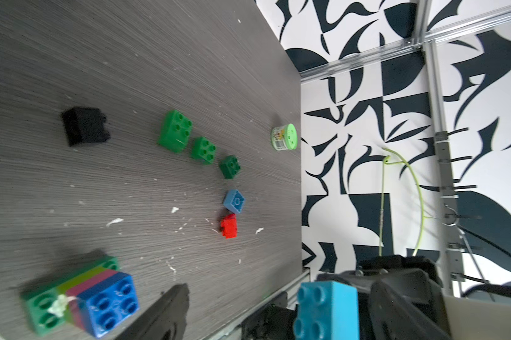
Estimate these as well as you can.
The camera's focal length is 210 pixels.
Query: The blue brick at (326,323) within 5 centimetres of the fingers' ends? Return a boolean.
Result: True
